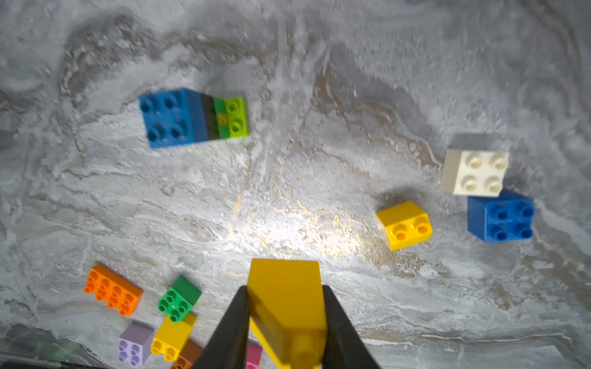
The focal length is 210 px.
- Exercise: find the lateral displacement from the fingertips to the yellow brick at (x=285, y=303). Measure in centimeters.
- left 0.1 cm
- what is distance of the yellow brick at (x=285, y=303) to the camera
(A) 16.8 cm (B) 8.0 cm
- B
